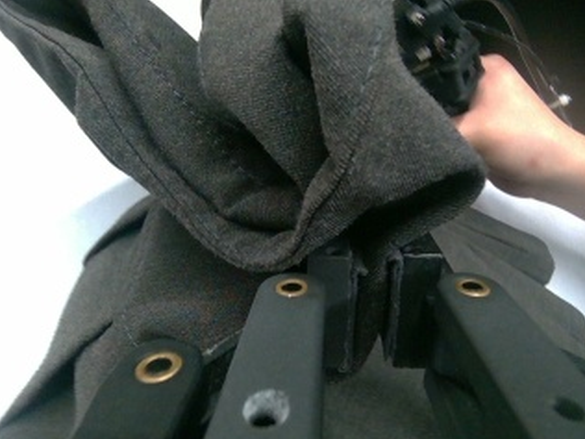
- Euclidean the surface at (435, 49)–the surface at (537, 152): 0.093 m.
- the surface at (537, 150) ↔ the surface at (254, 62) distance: 0.225 m.
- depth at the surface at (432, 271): 0.081 m.
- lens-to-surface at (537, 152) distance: 0.243 m.
